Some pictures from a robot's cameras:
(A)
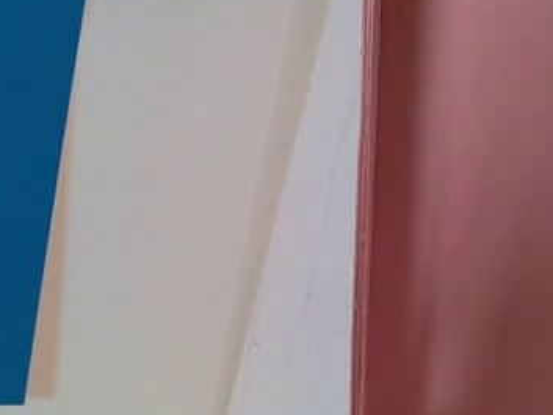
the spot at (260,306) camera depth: 39 centimetres
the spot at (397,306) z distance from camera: 16 centimetres
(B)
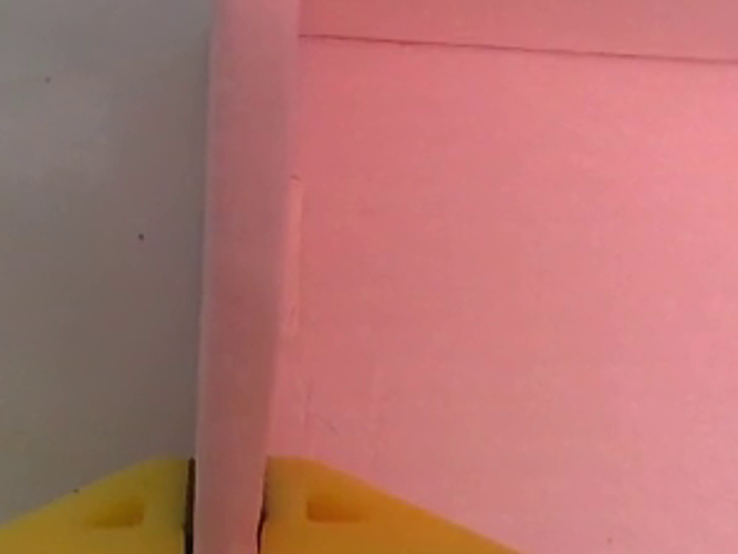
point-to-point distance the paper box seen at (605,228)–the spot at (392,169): 3 centimetres
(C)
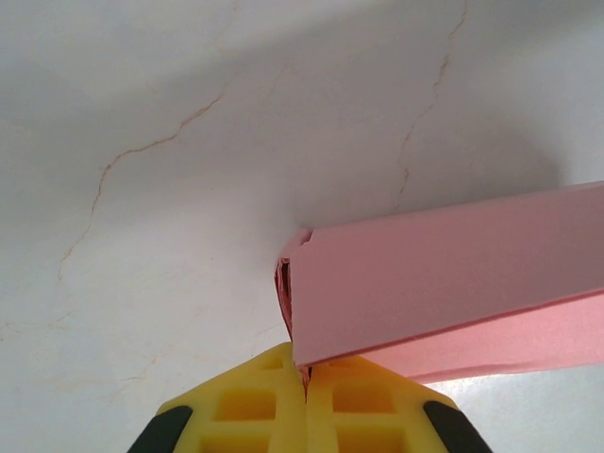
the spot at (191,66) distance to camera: 19 centimetres
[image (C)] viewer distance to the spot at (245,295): 20 centimetres
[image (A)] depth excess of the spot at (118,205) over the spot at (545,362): 22 centimetres
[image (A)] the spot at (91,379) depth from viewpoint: 39 centimetres
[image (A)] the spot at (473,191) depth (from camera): 16 centimetres
